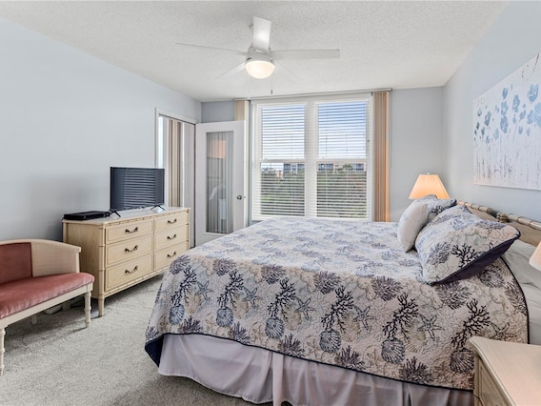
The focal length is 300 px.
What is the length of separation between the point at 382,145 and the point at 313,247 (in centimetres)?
280

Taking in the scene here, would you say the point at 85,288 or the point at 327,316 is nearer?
the point at 327,316

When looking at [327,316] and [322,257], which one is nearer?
[327,316]

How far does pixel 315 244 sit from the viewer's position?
233 centimetres

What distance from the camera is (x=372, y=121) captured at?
447 cm

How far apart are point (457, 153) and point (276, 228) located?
92.8 inches

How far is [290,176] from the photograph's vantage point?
4987mm

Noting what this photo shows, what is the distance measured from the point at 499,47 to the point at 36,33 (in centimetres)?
399

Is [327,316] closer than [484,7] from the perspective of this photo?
Yes

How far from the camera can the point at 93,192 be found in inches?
136

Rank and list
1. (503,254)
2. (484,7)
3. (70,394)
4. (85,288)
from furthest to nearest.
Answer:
(85,288) > (484,7) > (70,394) > (503,254)

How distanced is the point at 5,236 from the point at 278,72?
3.20 m

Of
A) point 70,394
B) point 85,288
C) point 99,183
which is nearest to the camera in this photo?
point 70,394

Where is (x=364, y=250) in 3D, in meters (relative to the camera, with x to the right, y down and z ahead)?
(0.68, 0.34, 2.13)

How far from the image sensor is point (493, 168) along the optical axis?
7.71 feet

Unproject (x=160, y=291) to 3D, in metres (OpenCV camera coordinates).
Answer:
(-0.69, 0.55, 1.92)

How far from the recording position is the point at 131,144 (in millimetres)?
3931

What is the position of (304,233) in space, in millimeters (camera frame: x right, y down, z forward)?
(316, 277, 2760)

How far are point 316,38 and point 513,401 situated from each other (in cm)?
286

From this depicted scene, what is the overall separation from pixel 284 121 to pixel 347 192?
156 cm

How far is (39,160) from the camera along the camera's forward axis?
9.46 feet

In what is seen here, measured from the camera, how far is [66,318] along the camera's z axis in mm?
2838

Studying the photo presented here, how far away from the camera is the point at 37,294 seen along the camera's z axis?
7.32 ft
